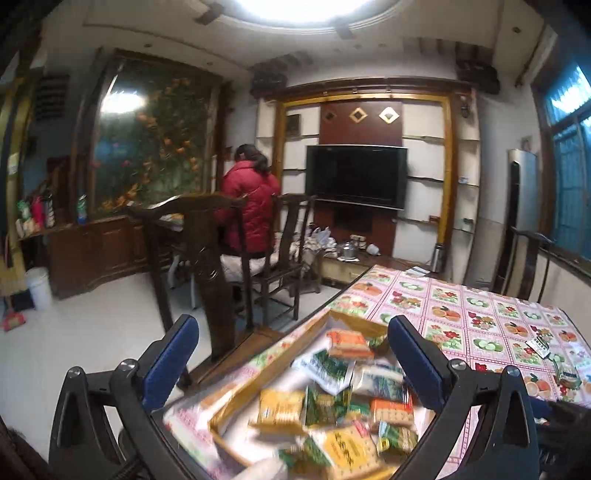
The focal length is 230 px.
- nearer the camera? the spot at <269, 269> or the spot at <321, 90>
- the spot at <269, 269>
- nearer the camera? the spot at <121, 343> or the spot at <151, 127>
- the spot at <121, 343>
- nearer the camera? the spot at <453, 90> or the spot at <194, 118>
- the spot at <453, 90>
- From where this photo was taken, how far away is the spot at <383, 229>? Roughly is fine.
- 2.4 m
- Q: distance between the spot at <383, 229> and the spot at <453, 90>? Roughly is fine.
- 1.9 m
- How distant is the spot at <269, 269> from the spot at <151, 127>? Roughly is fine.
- 2.5 m
